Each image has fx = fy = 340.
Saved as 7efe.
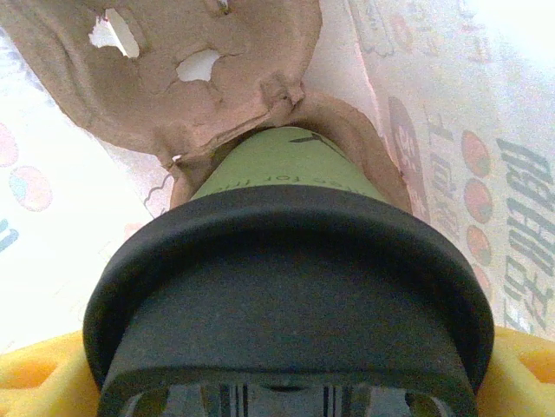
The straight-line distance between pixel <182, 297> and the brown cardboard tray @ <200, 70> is 12.0 cm.
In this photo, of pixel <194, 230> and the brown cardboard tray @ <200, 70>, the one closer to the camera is pixel <194, 230>.
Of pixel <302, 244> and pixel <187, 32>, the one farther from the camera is pixel <187, 32>.
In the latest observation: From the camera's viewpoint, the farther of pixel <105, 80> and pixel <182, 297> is pixel <105, 80>.
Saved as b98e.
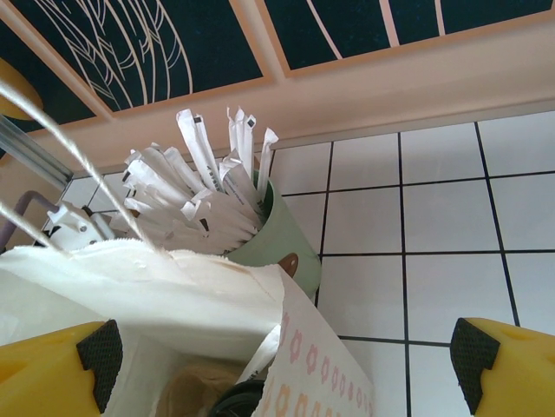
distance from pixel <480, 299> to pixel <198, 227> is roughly 29.2 cm
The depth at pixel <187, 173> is 33.1 cm.
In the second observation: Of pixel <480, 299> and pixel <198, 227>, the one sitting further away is pixel <480, 299>.
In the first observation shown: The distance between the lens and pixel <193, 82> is 15.1 cm.
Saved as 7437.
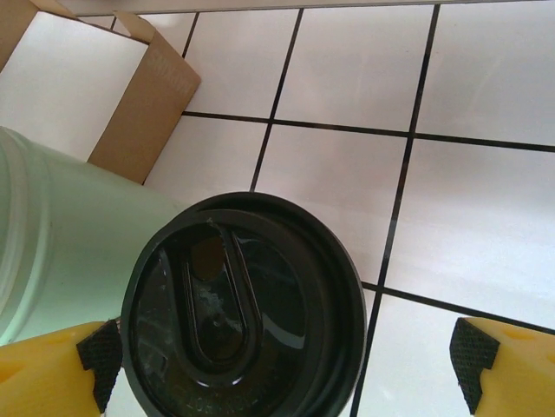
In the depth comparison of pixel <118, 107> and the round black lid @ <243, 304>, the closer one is the round black lid @ <243, 304>.
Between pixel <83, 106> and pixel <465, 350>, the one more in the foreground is pixel <465, 350>.
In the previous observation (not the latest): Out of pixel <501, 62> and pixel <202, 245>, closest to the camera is pixel <202, 245>.
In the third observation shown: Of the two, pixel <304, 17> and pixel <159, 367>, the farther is pixel <304, 17>.
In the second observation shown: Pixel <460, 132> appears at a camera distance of 46.7 cm.
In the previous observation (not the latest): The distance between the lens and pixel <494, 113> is 46.3 cm.
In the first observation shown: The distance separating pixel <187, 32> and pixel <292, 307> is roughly 13.1 cm.
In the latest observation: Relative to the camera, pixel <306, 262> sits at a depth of 10.1 cm.
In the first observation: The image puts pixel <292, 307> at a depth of 5.6 cm.
